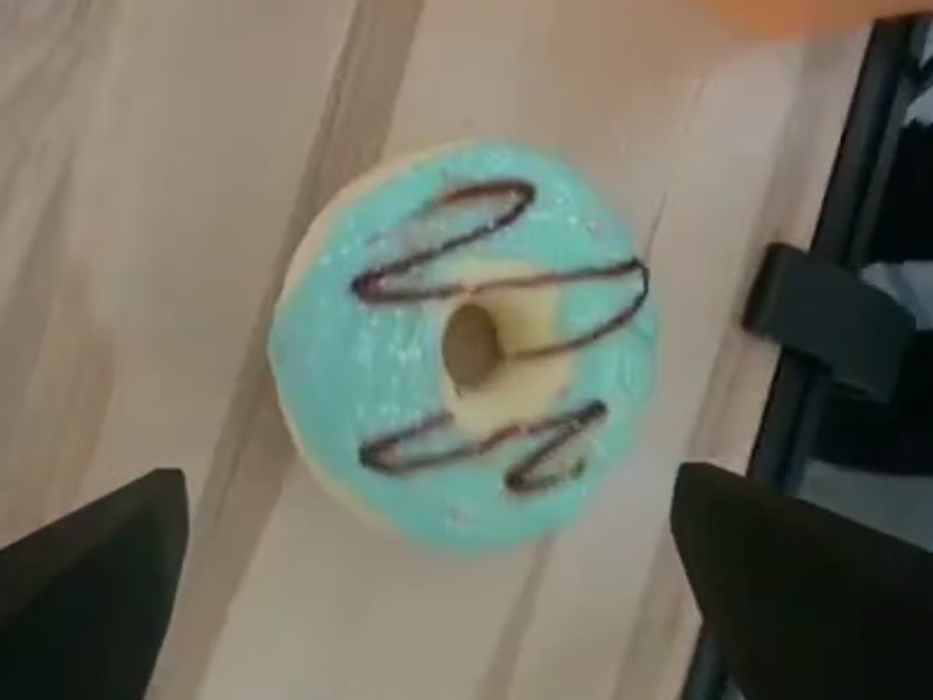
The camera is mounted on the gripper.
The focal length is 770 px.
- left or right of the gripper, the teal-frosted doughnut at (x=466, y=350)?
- Right.
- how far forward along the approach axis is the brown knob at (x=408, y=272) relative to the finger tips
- No brown knob visible.
